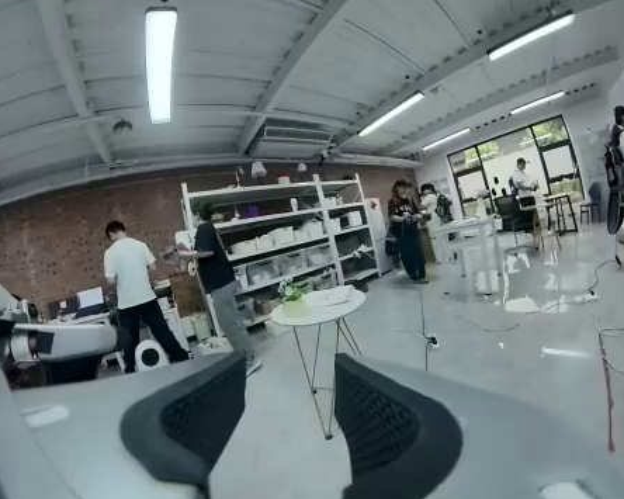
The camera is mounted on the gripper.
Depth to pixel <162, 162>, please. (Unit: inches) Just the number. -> 94.9
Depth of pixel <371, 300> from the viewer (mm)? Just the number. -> 2824
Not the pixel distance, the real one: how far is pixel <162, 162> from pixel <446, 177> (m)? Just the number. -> 6.386
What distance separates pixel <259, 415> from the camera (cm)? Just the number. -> 109.0
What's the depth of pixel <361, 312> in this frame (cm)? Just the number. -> 249.4
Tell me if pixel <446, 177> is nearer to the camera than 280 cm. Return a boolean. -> False
